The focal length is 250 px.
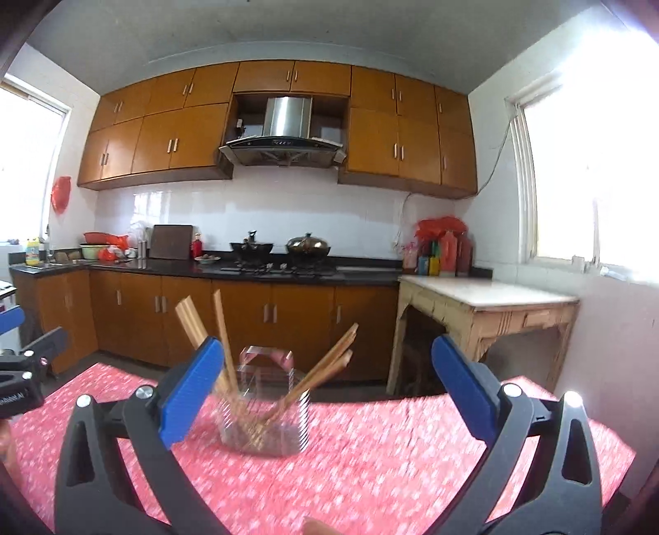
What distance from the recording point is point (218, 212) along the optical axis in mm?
1894

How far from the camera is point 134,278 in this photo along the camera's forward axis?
1.33 m

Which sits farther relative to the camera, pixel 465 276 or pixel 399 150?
pixel 465 276

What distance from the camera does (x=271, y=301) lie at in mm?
1449

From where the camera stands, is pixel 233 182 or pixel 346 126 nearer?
pixel 346 126

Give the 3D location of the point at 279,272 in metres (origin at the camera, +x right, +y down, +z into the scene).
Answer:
(-0.301, 0.023, 1.547)

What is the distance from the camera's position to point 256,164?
1.86 meters

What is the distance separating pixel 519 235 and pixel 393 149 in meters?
1.06

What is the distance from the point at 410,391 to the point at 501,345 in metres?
0.74

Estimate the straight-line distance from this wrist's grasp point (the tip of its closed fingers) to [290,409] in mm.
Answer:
260

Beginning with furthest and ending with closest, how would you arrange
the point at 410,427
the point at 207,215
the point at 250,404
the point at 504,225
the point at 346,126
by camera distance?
the point at 207,215, the point at 346,126, the point at 504,225, the point at 410,427, the point at 250,404

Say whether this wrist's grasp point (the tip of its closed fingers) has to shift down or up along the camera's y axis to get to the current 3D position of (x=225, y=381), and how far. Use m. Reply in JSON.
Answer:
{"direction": "down", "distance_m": 0.137}

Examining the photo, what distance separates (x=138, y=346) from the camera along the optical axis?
1.38 meters

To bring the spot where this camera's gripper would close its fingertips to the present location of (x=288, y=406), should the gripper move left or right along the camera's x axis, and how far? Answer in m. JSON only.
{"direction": "left", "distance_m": 0.058}

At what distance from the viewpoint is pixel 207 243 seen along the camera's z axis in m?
1.90

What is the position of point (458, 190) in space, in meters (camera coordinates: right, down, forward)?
(1.041, -0.624, 1.773)

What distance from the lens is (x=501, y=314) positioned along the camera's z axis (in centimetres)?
74.0

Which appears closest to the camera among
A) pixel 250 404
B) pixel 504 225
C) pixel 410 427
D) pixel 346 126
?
pixel 250 404

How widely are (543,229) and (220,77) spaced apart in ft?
8.57

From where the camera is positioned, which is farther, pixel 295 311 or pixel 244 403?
pixel 295 311

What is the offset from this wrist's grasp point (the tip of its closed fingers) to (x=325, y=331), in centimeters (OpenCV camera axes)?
(-1.7, 34.7, 137.4)

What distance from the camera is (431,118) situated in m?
1.64

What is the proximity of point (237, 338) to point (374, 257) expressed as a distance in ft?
4.05

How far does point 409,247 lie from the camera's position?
78.93 inches

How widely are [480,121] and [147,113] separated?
276.9cm

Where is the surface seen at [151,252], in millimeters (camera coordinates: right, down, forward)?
(-1503, -133, 1764)

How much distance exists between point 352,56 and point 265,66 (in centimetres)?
69.4
